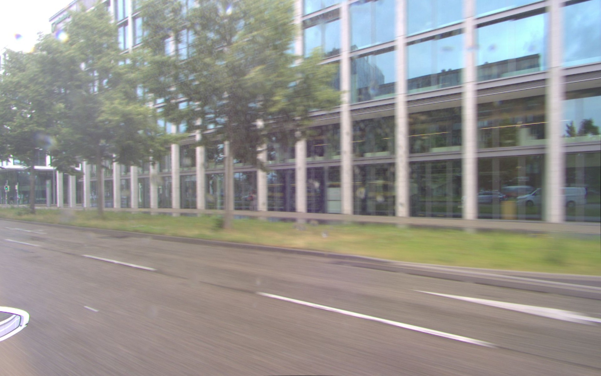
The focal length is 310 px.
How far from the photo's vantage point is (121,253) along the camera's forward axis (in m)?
8.15

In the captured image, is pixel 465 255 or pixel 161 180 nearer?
pixel 465 255

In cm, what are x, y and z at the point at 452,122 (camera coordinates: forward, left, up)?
(1943, -957, 435)

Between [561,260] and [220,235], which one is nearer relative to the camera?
[561,260]

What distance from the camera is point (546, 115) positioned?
59.4ft

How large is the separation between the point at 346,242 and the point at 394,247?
1452 millimetres

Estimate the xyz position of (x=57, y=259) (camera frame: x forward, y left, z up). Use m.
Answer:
(7.34, 5.82, -1.51)

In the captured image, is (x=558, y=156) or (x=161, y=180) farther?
(x=161, y=180)

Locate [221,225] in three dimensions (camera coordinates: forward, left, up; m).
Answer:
(12.27, 3.17, -1.20)

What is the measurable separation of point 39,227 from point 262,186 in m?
14.0

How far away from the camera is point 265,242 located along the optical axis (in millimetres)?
9278

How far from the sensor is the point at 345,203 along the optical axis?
21.1 meters

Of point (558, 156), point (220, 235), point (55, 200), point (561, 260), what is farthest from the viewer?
point (55, 200)

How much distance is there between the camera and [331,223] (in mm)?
14874

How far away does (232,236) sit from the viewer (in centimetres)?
1013

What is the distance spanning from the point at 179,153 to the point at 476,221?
2686 centimetres

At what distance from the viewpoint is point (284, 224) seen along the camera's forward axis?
51.2 feet

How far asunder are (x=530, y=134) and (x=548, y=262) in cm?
1417

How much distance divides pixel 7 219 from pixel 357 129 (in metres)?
23.7

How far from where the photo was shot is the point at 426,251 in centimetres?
794

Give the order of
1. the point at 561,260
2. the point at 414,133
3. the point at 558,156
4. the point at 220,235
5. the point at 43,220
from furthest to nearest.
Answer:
the point at 414,133 → the point at 43,220 → the point at 558,156 → the point at 220,235 → the point at 561,260

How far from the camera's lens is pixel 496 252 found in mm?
7545

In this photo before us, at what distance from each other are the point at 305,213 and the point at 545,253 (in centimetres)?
1589
